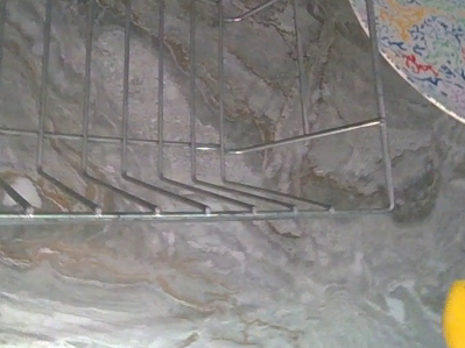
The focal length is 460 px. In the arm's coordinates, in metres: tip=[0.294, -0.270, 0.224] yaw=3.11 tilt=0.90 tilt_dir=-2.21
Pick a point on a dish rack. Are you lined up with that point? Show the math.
Dish rack: at (184, 190)
Going straight down, the gripper lands at: (3, 271)
Offset right in the picture ≈ 0.117 m
Offset up in the picture ≈ 0.056 m
Picture right, in the arm's axes = (cos(yaw), sin(yaw)) = (cos(3.11), sin(3.11)) = (-1.000, 0.032)
Picture up, in the arm's axes = (-sin(yaw), cos(yaw)) = (-0.032, -1.000)
Move = offset right × picture right + offset up × picture up = 0.117 × (-1.000, 0.032) + 0.056 × (-0.032, -1.000) = (-0.119, -0.052) m
New position = tip + move = (0.294, -0.270) + (-0.119, -0.052) = (0.175, -0.322) m
Distance to move = √((-0.119)² + (-0.052)²) = 0.130 m
Lined up (within 0.02 m)? 0.130 ≥ 0.02, so no
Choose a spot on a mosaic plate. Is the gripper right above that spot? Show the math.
Mosaic plate: at (462, 33)
Going straight down, the gripper lands at: (3, 271)
Offset right in the picture ≈ 0.342 m
Offset up in the picture ≈ 0.204 m
Picture right, in the arm's axes = (cos(yaw), sin(yaw)) = (cos(3.11), sin(3.11)) = (-1.000, 0.032)
Picture up, in the arm's axes = (-sin(yaw), cos(yaw)) = (-0.032, -1.000)
Move = offset right × picture right + offset up × picture up = 0.342 × (-1.000, 0.032) + 0.204 × (-0.032, -1.000) = (-0.349, -0.193) m
New position = tip + move = (0.294, -0.270) + (-0.349, -0.193) = (-0.055, -0.463) m
Distance to move = √((-0.349)² + (-0.193)²) = 0.399 m
Lined up (within 0.02 m)? 0.399 ≥ 0.02, so no
